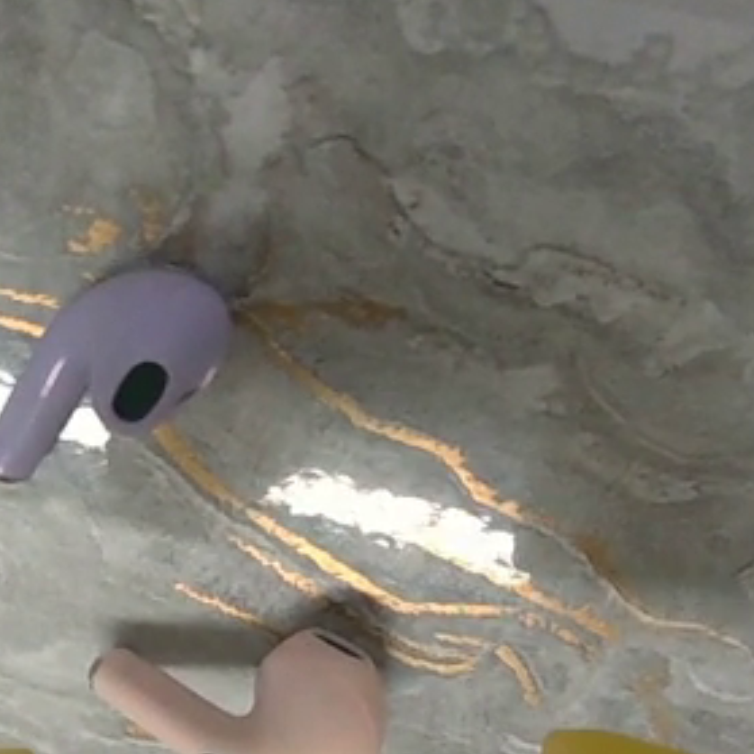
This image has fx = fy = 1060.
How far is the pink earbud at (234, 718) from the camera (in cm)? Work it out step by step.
True size ~ 2.8 cm
Edges: (139, 728), (383, 704)
Size in the image = sqrt((383 - 139)**2 + (728 - 704)**2) = 245 px
Depth = focal length * true size / size in the image = 1060 * 2.8 / 245 = 12.1 cm
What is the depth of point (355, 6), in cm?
9.1
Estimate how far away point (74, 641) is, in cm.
12.3
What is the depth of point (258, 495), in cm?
11.2
